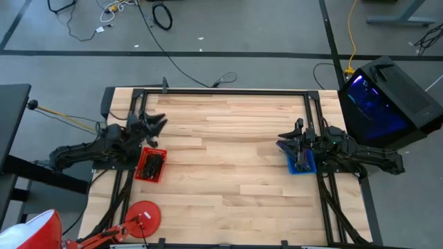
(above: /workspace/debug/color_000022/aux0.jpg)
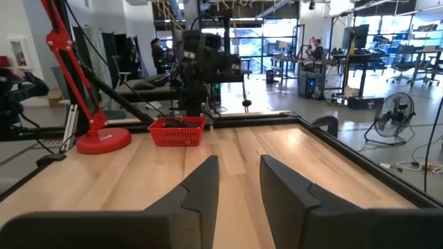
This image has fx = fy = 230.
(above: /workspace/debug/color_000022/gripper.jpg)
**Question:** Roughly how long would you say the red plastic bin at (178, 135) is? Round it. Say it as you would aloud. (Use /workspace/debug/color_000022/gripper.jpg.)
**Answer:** Fourteen centimetres.

